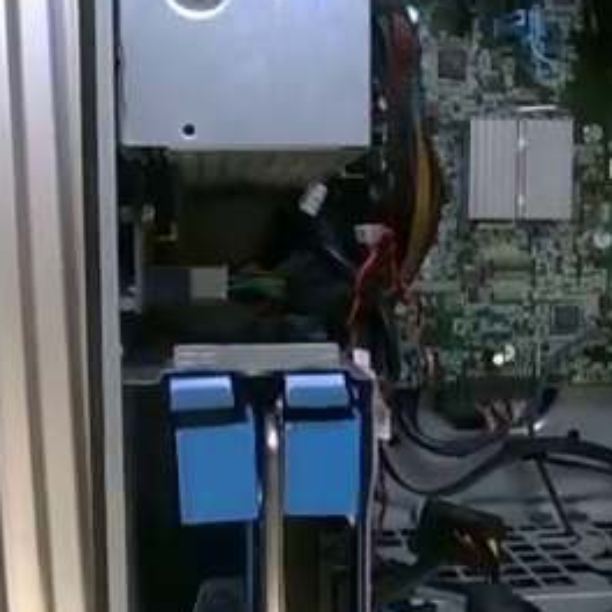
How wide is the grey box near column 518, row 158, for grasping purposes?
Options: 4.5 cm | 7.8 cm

4.5 cm

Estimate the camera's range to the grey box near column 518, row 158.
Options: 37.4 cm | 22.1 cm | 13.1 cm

37.4 cm

